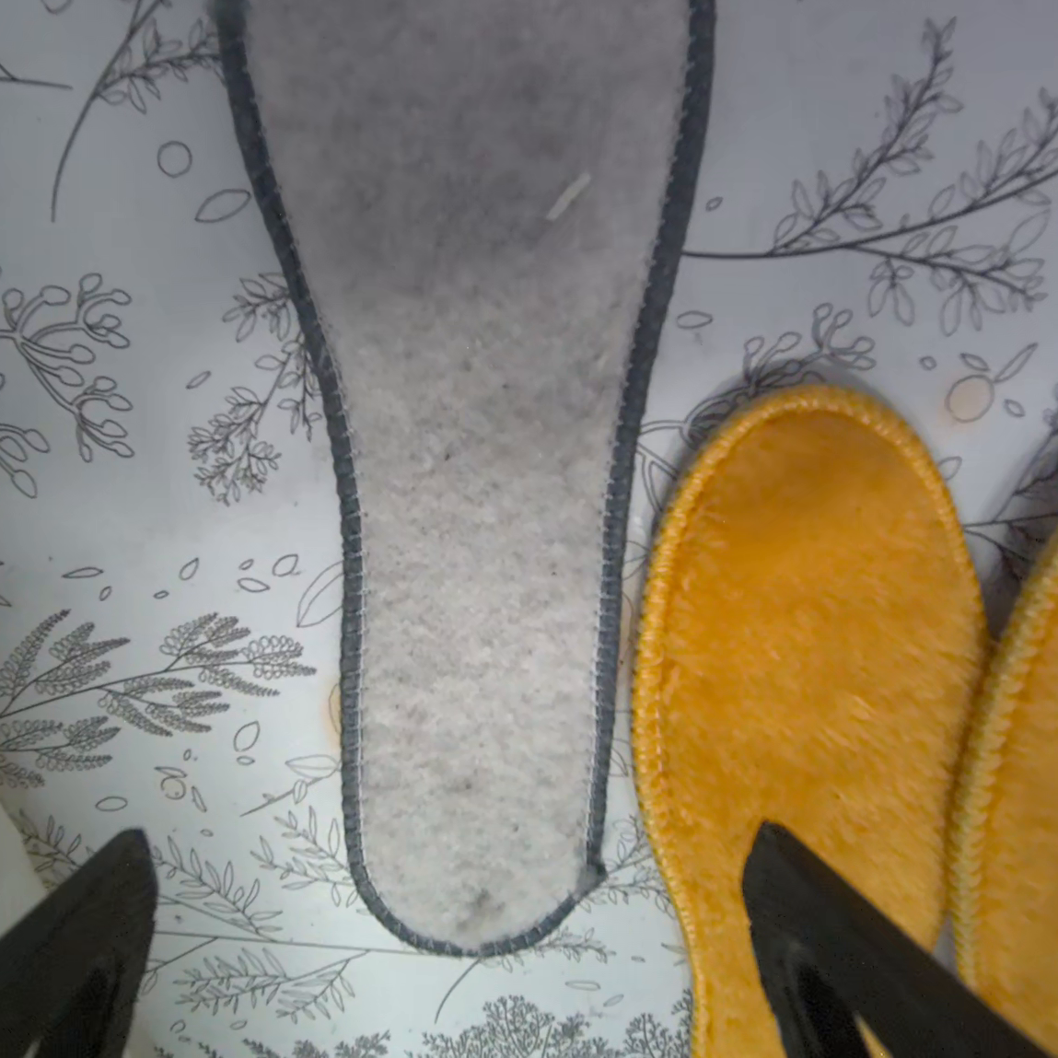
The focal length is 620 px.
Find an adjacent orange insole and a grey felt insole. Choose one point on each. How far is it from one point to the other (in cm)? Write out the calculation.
Adjacent orange insole: pixel (813, 645), depth ≈ 12.8 cm
Grey felt insole: pixel (463, 81), depth ≈ 10.9 cm
Difference in the image plane ≈ 12.1 cm
Depth difference = 12.8 − 10.9 = 1.9 cm
Distance = √(difference in the image plane² + depth difference²) = √(12.1² + 1.9²) = 12.2 cm
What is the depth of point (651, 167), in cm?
11.2
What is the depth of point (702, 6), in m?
0.106
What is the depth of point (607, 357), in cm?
12.1
